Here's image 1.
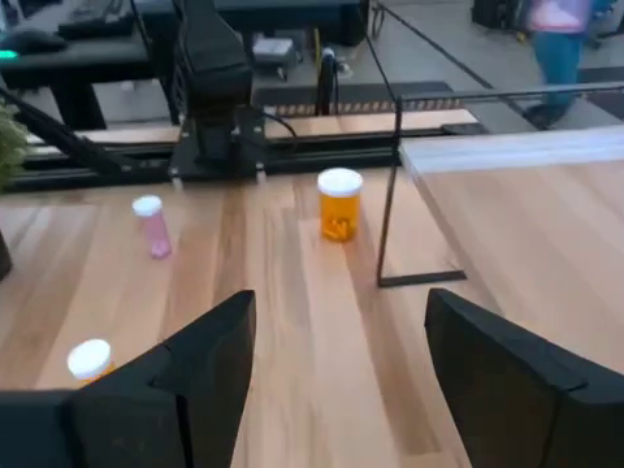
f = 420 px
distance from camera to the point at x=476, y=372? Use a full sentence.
The distance from the camera to the point at x=476, y=372 is 3.2 inches.
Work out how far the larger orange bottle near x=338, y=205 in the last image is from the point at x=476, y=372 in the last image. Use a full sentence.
Between the larger orange bottle near x=338, y=205 in the last image and the point at x=476, y=372 in the last image, the distance is 13.8 inches.
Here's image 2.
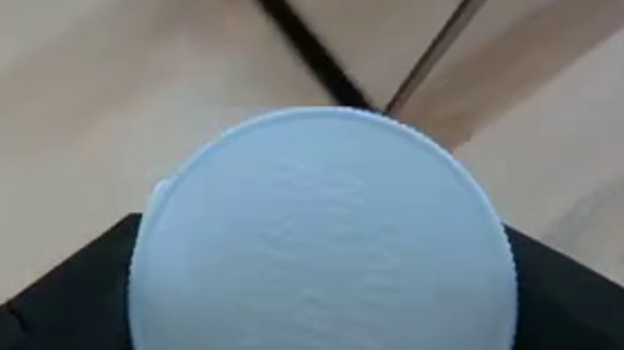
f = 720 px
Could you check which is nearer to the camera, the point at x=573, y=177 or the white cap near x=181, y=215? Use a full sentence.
Between the white cap near x=181, y=215 and the point at x=573, y=177, the nearer to the camera turns out to be the white cap near x=181, y=215.
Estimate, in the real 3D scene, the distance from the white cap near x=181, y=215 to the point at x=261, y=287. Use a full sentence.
The white cap near x=181, y=215 and the point at x=261, y=287 are 0.5 inches apart.
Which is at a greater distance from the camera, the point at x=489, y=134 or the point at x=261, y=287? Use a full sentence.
Looking at the point at x=489, y=134 and the point at x=261, y=287, the one further back is the point at x=489, y=134.
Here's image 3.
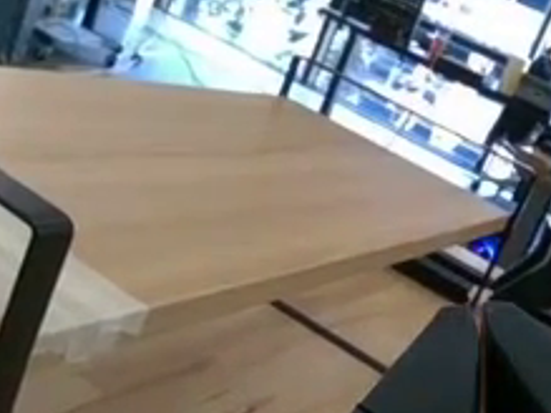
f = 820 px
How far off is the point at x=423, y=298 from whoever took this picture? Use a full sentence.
The estimated depth of the point at x=423, y=298 from the camera is 29.8 inches.
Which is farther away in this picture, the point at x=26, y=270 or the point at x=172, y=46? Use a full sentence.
Given the point at x=26, y=270 and the point at x=172, y=46, the farther one from the lens is the point at x=172, y=46.
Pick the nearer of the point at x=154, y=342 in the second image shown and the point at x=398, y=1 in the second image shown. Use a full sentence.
Between the point at x=154, y=342 in the second image shown and the point at x=398, y=1 in the second image shown, the one that comes first in depth is the point at x=154, y=342 in the second image shown.
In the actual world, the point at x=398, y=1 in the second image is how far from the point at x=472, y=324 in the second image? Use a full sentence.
The distance of the point at x=398, y=1 in the second image from the point at x=472, y=324 in the second image is about 9.2 inches.
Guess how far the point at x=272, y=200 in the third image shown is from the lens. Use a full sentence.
The scene depth at the point at x=272, y=200 in the third image shown is 14.6 inches.
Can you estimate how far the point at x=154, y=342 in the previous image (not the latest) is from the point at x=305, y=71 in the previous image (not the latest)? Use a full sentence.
A straight line from the point at x=305, y=71 in the previous image (not the latest) to the point at x=154, y=342 in the previous image (not the latest) would be 8.4 inches long.
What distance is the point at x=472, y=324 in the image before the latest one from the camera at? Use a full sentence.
Along the camera's viewing axis, the point at x=472, y=324 in the image before the latest one is 3.4 inches out.
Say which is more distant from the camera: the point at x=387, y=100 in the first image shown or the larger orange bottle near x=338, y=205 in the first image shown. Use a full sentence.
Given the point at x=387, y=100 in the first image shown and the larger orange bottle near x=338, y=205 in the first image shown, the farther one from the lens is the point at x=387, y=100 in the first image shown.
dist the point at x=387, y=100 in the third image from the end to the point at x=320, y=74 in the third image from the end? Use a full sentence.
The distance from the point at x=387, y=100 in the third image from the end to the point at x=320, y=74 in the third image from the end is 70.2 inches.
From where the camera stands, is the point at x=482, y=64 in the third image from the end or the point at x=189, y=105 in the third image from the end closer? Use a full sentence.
In the depth comparison of the point at x=482, y=64 in the third image from the end and the point at x=189, y=105 in the third image from the end, the closer one is the point at x=189, y=105 in the third image from the end.
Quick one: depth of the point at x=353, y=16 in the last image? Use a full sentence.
The point at x=353, y=16 in the last image is at a depth of 170.5 inches.
